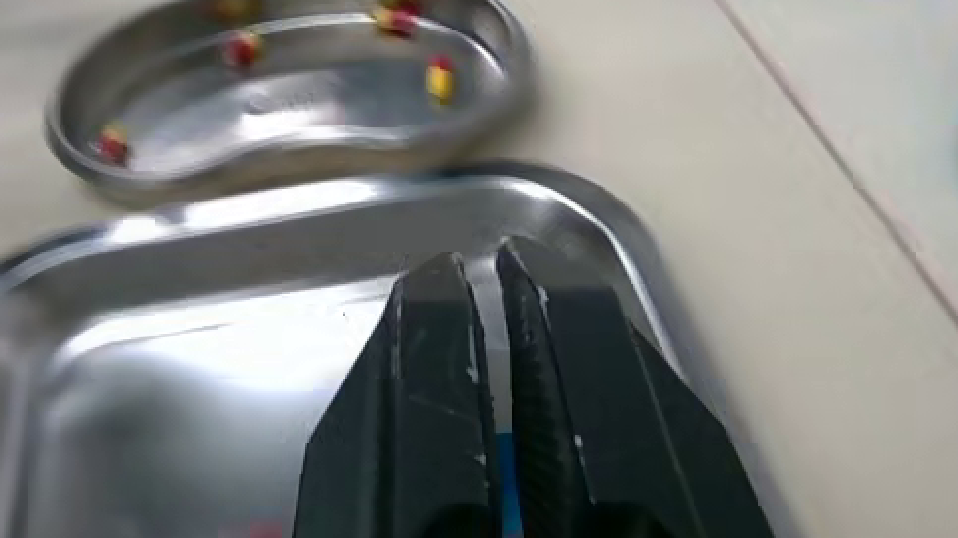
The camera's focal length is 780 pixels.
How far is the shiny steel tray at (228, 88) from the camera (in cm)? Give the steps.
Physical span: about 18.0 cm
Endpoints: (47, 112), (527, 50)
Apparent span = sqrt((527 - 47)^2 + (112 - 50)^2) = 484 px
Distance from the camera = focal length * physical span / apparent span = 780 * 18.0 / 484 = 29.0 cm
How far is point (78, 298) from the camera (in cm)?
23.6
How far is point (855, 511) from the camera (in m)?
0.185
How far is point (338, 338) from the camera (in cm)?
23.2
